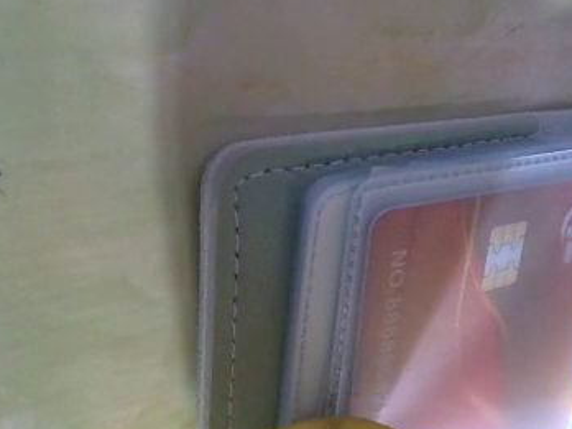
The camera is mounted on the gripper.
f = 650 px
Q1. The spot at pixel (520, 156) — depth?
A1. It's about 95 millimetres away.

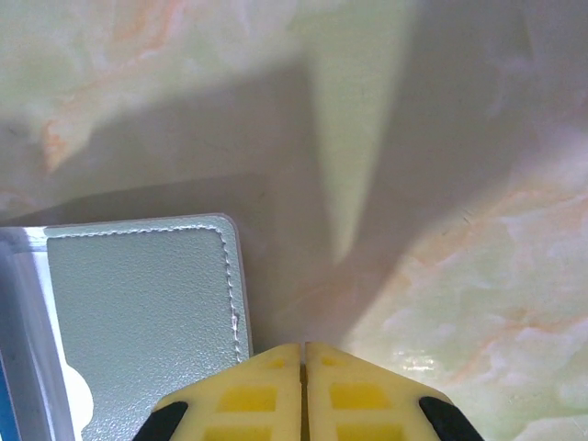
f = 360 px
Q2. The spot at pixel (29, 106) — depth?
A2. It's about 105 millimetres away.

